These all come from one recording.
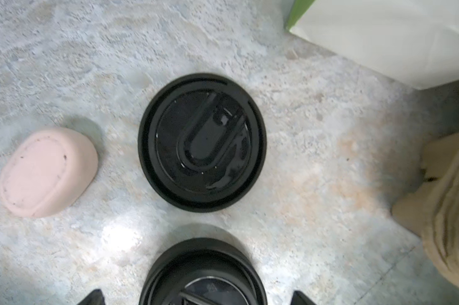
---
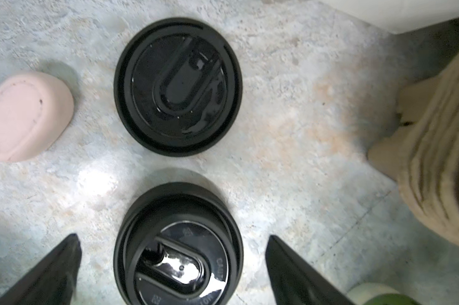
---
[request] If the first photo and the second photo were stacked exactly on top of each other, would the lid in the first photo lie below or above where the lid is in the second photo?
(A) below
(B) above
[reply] A
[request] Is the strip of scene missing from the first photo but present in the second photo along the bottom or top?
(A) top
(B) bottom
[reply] B
